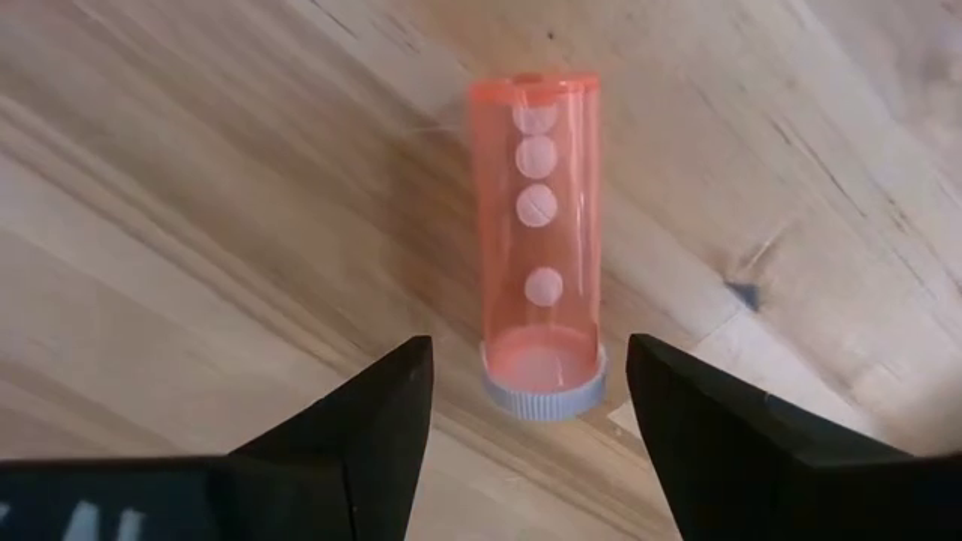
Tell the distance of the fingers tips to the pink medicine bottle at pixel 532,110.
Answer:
5.2 cm
